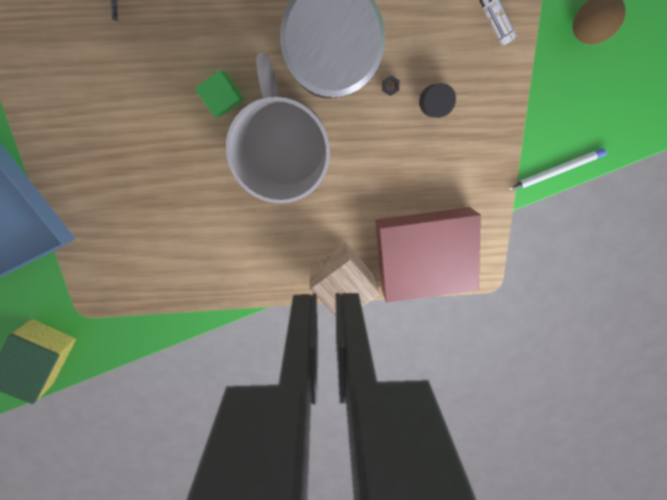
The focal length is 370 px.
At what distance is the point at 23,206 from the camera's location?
0.40 metres

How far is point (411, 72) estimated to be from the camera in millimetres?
365

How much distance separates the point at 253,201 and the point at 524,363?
1502 millimetres

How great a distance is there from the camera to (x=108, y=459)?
5.288ft

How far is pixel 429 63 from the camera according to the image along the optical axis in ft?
1.19

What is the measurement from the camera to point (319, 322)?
55.06 inches

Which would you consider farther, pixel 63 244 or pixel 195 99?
pixel 63 244

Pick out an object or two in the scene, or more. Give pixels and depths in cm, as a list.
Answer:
- box (429, 253): 40.4 cm
- block (342, 277): 38.6 cm
- mug (277, 144): 38.1 cm
- cube (220, 94): 33.8 cm
- can (332, 44): 25.6 cm
- nut (396, 85): 36.3 cm

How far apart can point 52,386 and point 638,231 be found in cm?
169.8

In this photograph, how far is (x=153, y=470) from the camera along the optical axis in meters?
1.65

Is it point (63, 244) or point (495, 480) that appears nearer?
point (63, 244)

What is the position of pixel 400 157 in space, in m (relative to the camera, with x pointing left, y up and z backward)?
(-0.072, 0.099, -0.396)

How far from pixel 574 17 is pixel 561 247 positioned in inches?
46.00

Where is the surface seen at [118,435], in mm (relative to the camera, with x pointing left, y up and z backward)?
(914, -790, -1564)

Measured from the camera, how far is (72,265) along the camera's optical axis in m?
0.42

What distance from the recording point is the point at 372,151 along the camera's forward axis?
0.39 meters

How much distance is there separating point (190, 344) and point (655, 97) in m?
1.45

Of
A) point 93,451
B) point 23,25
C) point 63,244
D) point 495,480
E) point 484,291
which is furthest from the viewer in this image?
point 495,480
